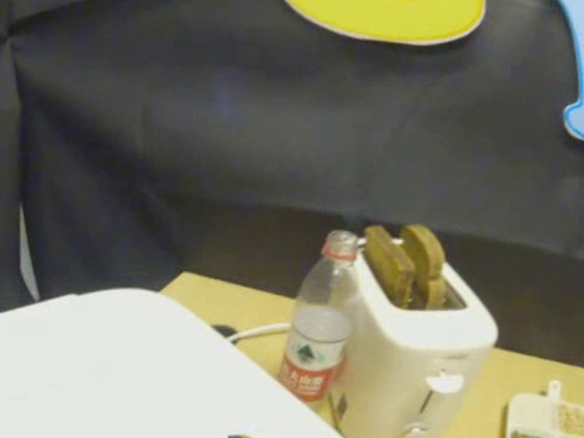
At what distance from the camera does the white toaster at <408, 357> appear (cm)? 34.0cm
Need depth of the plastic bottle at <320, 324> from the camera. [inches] 15.5in
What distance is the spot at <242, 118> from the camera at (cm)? 55.7cm
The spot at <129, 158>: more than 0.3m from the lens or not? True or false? true
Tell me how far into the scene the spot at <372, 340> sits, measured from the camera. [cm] 36.9cm
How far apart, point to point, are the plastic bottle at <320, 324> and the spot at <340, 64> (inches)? 13.8in
